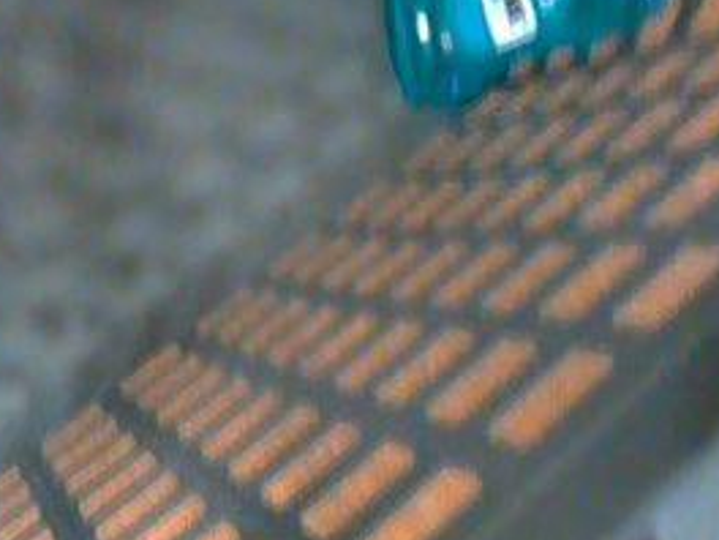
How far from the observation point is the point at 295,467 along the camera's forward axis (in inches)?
7.96

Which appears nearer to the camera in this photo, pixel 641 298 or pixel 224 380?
pixel 641 298

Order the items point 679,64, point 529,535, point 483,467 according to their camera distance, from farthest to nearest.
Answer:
point 679,64 → point 483,467 → point 529,535

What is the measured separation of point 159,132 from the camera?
0.347 m

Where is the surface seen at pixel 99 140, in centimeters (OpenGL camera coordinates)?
(-10.0, 5.0, -33.7)

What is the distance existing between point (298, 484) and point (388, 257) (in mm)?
113

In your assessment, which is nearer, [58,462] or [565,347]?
[565,347]

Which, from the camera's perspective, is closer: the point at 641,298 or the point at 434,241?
the point at 641,298

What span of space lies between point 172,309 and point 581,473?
228 mm

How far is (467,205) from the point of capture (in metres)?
0.295

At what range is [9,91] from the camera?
1.061 feet

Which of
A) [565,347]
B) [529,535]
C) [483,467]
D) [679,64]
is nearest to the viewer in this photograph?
[529,535]

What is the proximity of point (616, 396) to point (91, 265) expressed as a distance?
22.9 centimetres

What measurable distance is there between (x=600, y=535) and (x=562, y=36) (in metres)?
0.210

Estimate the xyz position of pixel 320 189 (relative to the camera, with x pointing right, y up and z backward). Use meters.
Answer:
(-0.017, 0.033, -0.375)

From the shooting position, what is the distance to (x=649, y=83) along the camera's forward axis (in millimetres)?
302

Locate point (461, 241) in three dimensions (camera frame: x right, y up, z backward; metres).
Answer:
(0.030, 0.008, -0.271)

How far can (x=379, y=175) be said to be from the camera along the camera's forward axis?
377 millimetres

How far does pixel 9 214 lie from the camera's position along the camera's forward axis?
32.2cm

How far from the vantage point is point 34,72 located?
12.89 inches

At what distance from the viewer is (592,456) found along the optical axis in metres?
0.152

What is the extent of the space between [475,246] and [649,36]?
11.8cm

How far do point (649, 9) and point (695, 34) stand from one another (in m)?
0.034
